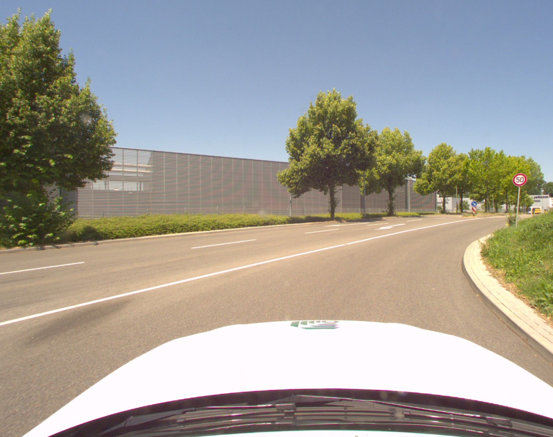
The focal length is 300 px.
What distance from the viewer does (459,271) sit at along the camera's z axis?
6428 millimetres

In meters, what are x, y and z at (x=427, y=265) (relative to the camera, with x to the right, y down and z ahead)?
(3.86, 1.18, 7.17)

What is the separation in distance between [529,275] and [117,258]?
1010 centimetres

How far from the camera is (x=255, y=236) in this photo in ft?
46.0

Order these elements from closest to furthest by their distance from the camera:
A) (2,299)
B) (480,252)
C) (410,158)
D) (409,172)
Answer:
(2,299) < (480,252) < (410,158) < (409,172)

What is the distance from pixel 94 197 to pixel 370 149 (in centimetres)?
2632

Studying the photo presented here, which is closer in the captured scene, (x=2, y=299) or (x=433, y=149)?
(x=2, y=299)

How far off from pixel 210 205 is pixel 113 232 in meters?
18.6

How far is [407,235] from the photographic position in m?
13.1

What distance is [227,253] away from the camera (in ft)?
31.6

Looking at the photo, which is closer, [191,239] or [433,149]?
[191,239]

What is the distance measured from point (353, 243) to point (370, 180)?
18.8 m

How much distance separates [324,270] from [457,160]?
41.4 m

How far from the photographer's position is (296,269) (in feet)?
22.8

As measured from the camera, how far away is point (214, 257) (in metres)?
9.04

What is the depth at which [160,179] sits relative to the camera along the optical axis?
1306 inches

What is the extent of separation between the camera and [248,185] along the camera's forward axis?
122ft

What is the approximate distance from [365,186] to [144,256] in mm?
20884

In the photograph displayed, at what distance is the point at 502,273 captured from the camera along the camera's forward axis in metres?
5.57

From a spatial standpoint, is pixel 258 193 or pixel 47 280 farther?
pixel 258 193

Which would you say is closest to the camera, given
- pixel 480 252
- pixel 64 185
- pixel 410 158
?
pixel 480 252

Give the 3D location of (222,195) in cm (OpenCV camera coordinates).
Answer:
(-610, -272, 3592)

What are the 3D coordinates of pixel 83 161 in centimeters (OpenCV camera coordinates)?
(-761, -228, 1283)
